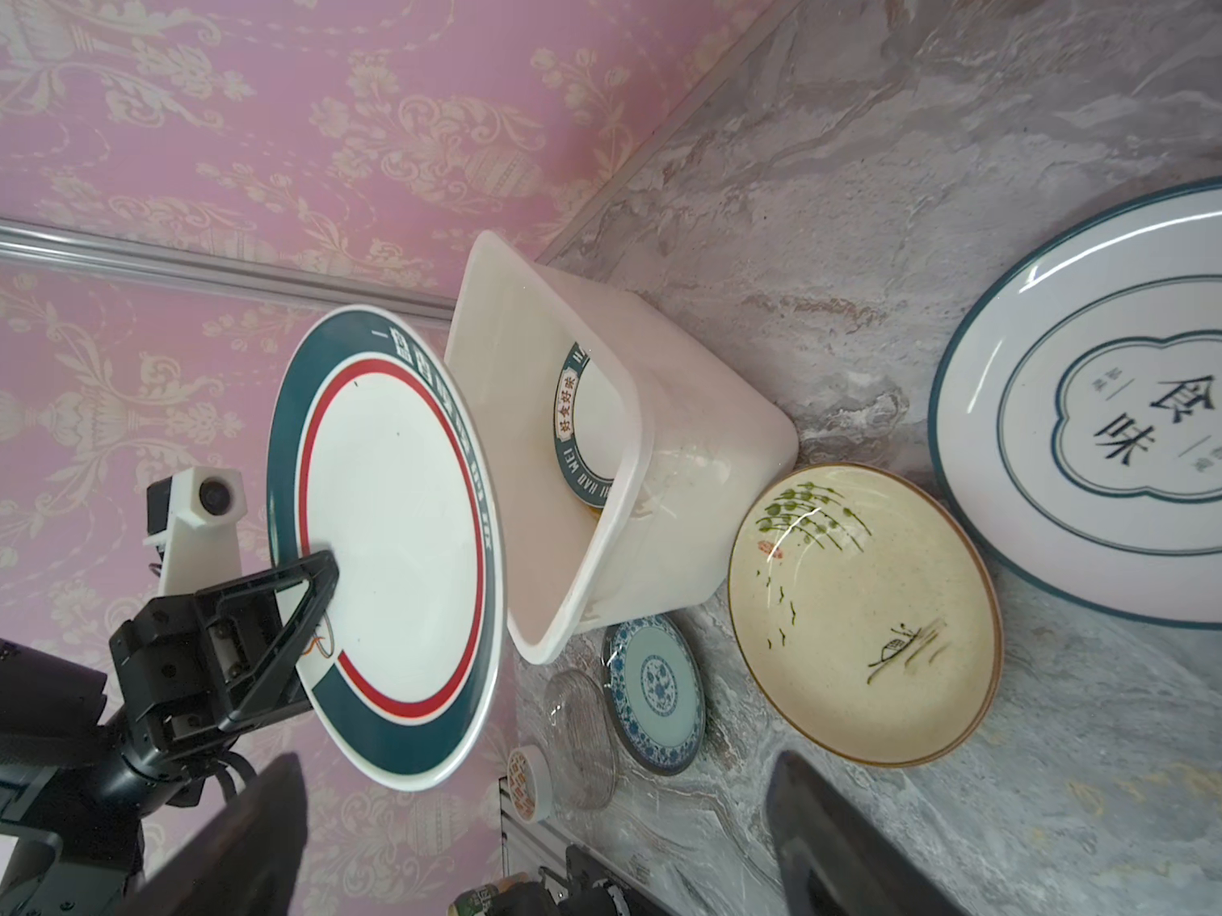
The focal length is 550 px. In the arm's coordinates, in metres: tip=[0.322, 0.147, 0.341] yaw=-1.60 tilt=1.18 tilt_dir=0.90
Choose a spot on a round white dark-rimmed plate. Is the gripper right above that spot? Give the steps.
Round white dark-rimmed plate: pixel (1118, 412)
Spot straight below the gripper: (1169, 632)
Error right in the picture ≈ -0.006 m
Error up in the picture ≈ 0.096 m
Picture right, in the arm's axes = (cos(yaw), sin(yaw)) = (cos(-1.60), sin(-1.60)) = (-0.029, -1.000)
Picture up, in the arm's axes = (-sin(yaw), cos(yaw)) = (1.000, -0.029)
Move = error right * picture right + error up * picture up = -0.006 * (-0.029, -1.000) + 0.096 * (1.000, -0.029) = (0.096, 0.003) m
Target = tip + move = (0.322, 0.147) + (0.096, 0.003) = (0.418, 0.150) m
Length of the move = sqrt(0.096^2 + 0.003^2) = 0.096 m
Lined up (within 0.02 m)? 0.096 >= 0.02, so no
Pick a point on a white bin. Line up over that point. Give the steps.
White bin: pixel (638, 560)
Spot straight below the gripper: (1169, 632)
Error right in the picture ≈ -0.216 m
Error up in the picture ≈ 0.028 m
Picture right, in the arm's axes = (cos(yaw), sin(yaw)) = (cos(-1.60), sin(-1.60)) = (-0.029, -1.000)
Picture up, in the arm's axes = (-sin(yaw), cos(yaw)) = (1.000, -0.029)
Move = error right * picture right + error up * picture up = -0.216 * (-0.029, -1.000) + 0.028 * (1.000, -0.029) = (0.034, 0.215) m
Target = tip + move = (0.322, 0.147) + (0.034, 0.215) = (0.356, 0.362) m
Length of the move = sqrt(0.034^2 + 0.215^2) = 0.218 m
Lined up before moving (within 0.02 m)? 0.218 >= 0.02, so no
